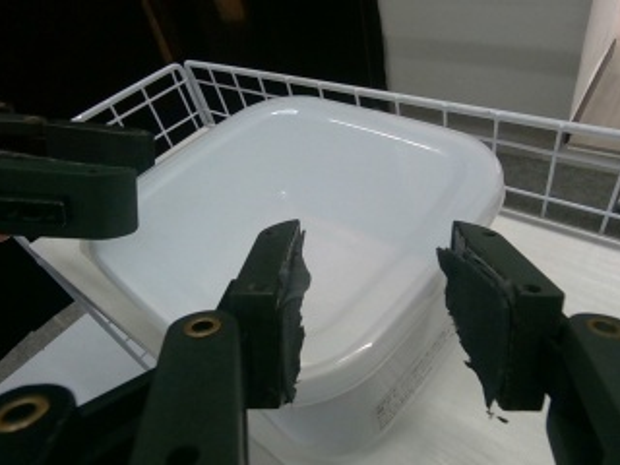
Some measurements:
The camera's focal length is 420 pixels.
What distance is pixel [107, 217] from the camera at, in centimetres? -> I'd estimate 12.6 centimetres.
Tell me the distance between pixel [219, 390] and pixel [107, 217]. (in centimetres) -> My estimate is 9.0 centimetres.
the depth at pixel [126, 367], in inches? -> About 17.4 inches.
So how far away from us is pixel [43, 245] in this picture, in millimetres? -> Close to 271 millimetres.
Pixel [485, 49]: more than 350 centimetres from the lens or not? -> No
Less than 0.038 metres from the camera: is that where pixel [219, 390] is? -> No
